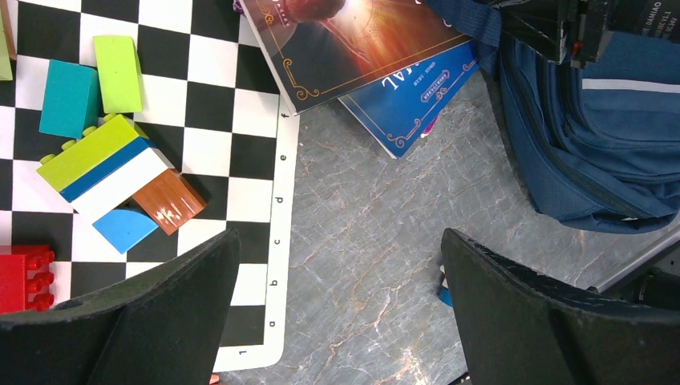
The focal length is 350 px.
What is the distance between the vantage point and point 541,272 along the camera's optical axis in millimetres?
405

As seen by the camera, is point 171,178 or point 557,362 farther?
point 171,178

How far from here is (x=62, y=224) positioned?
0.26 metres

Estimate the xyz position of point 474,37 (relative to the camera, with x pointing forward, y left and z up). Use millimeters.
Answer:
(284, -106, 129)

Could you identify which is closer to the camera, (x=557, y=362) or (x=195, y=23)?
(x=557, y=362)

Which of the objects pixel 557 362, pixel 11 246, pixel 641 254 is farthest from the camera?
pixel 641 254

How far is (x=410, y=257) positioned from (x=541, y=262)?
17.4 cm

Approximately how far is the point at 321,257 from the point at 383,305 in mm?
84

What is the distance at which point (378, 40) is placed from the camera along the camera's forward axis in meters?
0.27

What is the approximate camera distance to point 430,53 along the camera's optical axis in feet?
0.94

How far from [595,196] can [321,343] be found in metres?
0.30

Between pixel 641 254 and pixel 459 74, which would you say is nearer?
pixel 459 74

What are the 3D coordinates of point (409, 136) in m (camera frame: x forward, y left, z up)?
(0.302, -0.055, 0.050)

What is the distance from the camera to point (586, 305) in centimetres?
6.9

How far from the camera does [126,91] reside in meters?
0.25

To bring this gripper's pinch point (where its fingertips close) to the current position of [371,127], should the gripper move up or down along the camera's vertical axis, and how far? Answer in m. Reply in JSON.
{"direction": "up", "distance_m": 0.074}

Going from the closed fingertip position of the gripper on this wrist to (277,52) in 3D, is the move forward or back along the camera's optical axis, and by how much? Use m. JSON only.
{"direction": "forward", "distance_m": 0.103}

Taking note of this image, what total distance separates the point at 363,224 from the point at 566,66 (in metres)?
0.23

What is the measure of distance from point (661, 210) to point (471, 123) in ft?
0.68

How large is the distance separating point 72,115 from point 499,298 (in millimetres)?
281

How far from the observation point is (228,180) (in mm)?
292

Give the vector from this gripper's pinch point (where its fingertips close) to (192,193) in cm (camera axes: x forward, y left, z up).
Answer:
(10.8, 11.2, 1.9)

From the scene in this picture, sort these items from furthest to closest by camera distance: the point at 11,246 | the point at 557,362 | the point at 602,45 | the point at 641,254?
the point at 641,254 → the point at 11,246 → the point at 602,45 → the point at 557,362

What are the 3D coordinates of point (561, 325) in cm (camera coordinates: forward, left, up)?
(6.7, -4.2, -2.6)

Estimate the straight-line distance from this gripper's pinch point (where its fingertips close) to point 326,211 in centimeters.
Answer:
17.3

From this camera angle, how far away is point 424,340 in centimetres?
36.4

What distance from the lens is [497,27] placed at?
10.79 inches
